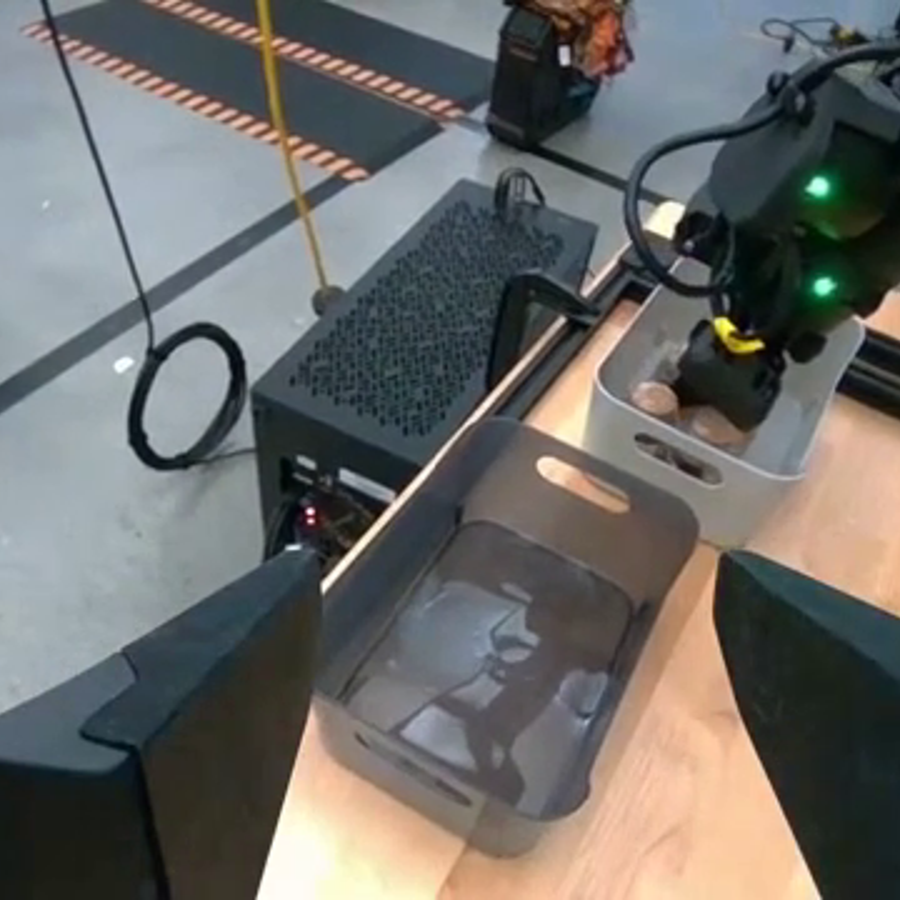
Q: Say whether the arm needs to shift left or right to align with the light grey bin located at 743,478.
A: Should be right.
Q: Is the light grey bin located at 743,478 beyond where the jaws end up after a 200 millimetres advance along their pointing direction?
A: yes
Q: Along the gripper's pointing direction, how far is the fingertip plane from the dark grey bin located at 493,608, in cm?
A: 31.6 centimetres forward.
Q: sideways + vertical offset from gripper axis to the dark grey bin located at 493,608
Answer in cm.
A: To center the dark grey bin located at 493,608 on the tool axis, the gripper moves 1.9 centimetres right and 18.8 centimetres down.
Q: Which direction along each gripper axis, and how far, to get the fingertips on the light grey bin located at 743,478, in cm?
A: You'd move 16.4 centimetres right, 11.6 centimetres down and 34.1 centimetres forward.
